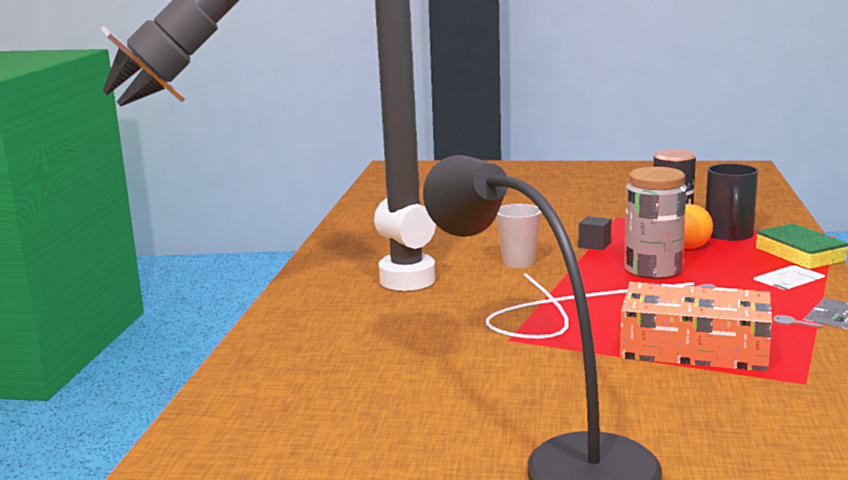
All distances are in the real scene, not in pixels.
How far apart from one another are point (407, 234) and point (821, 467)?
2.069 ft

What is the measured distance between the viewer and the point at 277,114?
375.0 cm

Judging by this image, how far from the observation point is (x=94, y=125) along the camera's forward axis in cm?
299.2

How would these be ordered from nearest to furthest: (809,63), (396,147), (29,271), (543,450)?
(543,450) < (396,147) < (29,271) < (809,63)

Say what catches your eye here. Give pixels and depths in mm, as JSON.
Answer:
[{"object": "key", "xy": [792, 321], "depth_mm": 1238}]

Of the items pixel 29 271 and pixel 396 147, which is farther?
pixel 29 271

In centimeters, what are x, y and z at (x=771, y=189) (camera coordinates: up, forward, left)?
(9.2, 181.7, -63.6)

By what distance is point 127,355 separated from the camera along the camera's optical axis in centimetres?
302.8

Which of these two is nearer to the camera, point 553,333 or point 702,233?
point 553,333

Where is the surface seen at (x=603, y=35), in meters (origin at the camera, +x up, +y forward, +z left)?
(0.753, 3.655, -0.661)

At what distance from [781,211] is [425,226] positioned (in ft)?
2.227

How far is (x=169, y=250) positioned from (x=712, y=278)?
2.891 meters

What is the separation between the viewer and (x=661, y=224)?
1.372 metres

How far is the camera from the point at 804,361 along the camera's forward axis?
3.733 feet

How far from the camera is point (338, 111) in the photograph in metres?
3.746

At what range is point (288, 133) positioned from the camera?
3773 millimetres

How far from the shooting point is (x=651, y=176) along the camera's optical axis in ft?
4.513

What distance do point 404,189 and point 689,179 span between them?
503 millimetres
